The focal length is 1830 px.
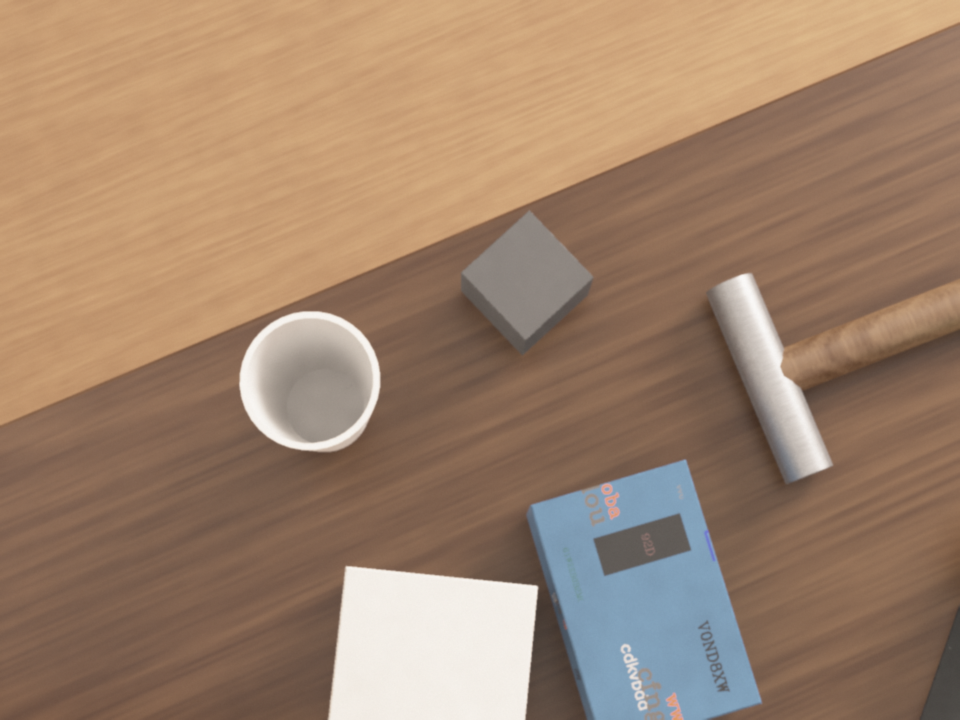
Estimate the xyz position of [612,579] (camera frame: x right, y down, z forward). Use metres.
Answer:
(0.065, 0.108, 0.900)

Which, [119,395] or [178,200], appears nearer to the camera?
[119,395]

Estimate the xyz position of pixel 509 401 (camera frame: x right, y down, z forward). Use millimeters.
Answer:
(16, 22, 977)

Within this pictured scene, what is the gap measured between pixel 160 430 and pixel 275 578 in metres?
0.100

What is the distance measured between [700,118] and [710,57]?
0.207 feet

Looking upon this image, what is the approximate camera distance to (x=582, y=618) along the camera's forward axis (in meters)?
0.896

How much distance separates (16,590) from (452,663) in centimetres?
24.4

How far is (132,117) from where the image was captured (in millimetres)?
1778

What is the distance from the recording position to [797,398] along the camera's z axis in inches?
37.55

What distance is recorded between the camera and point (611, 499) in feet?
2.972

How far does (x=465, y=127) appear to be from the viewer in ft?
5.836

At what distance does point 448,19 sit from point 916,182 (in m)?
0.876

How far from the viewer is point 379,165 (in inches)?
69.77

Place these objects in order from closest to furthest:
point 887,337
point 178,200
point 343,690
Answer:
point 343,690, point 887,337, point 178,200

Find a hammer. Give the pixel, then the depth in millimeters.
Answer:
(816, 359), 956 millimeters

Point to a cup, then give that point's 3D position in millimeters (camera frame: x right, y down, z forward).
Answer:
(310, 381), at (-90, 11, 974)

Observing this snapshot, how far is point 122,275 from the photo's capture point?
5.751 feet

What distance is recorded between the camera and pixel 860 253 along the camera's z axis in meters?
0.991

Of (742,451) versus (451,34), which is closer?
(742,451)
